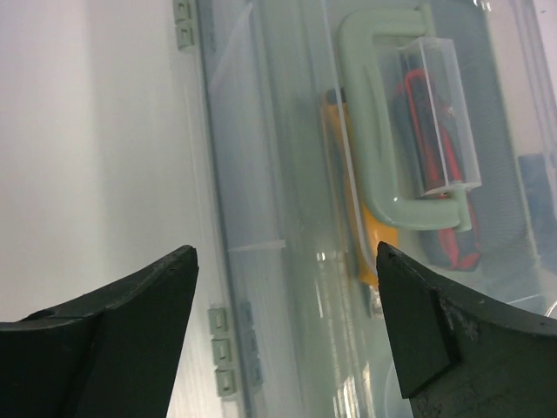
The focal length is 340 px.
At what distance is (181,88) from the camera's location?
0.35 meters

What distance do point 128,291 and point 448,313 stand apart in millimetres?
83

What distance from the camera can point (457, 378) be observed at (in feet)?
0.25

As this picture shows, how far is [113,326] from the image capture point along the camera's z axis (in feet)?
0.26

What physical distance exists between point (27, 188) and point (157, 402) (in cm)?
27.3

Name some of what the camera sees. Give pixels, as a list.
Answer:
- pale green handle [383,131]
- yellow cutters [373,233]
- red cutters [439,234]

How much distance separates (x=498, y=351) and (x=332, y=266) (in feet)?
0.56

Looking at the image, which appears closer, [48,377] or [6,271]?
[48,377]

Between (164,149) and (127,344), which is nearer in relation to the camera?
(127,344)

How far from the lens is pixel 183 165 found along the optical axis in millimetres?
337

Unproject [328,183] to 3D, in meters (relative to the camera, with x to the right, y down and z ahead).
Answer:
(0.032, -0.018, 0.240)

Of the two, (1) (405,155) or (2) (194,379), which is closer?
(1) (405,155)

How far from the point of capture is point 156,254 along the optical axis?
0.32 metres

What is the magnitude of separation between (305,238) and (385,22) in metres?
0.16

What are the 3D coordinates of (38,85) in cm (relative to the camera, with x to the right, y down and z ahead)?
(-22.2, -11.2, 30.5)

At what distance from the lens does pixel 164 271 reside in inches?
4.37

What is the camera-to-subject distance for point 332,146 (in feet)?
0.80

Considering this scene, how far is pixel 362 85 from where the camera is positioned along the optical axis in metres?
0.22
